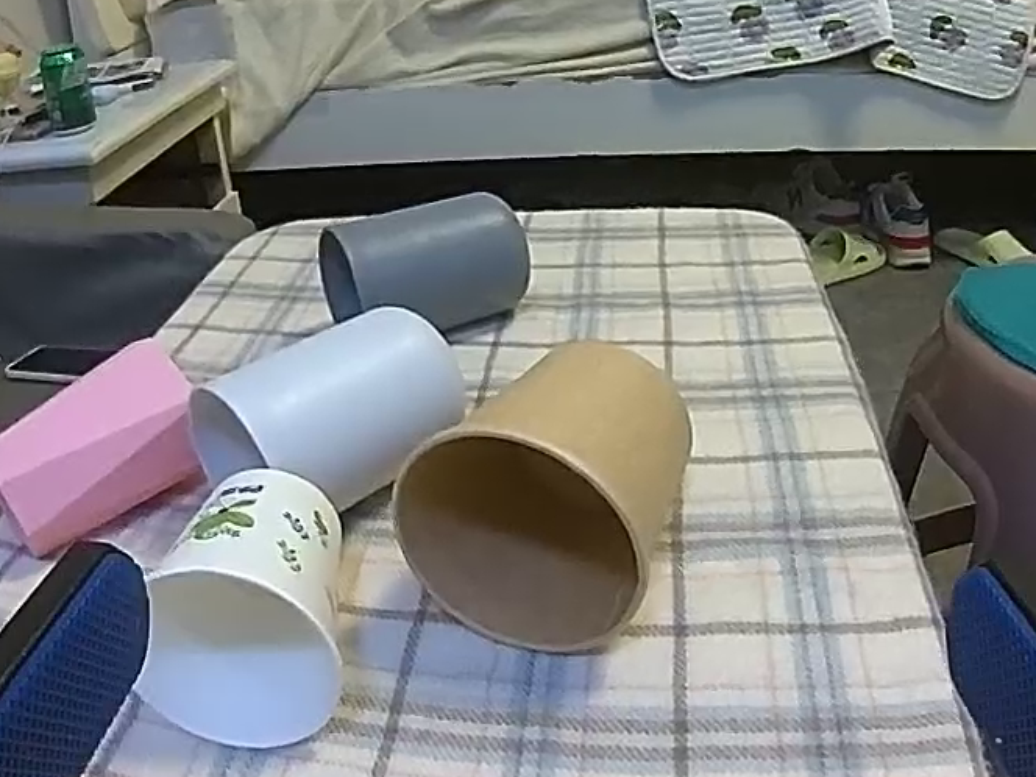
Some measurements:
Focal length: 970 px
Sweeping the brown paper cup at column 531, row 520 farther from the plain white cup at column 339, row 408: fingers go on which side of the brown paper cup at column 531, row 520, right or left, in the camera view? Format: JSON -> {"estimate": "left"}
If columns are counted from the image's left edge, is the plain white cup at column 339, row 408's column number minus the brown paper cup at column 531, row 520's negative or positive? Format: JSON -> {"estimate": "negative"}
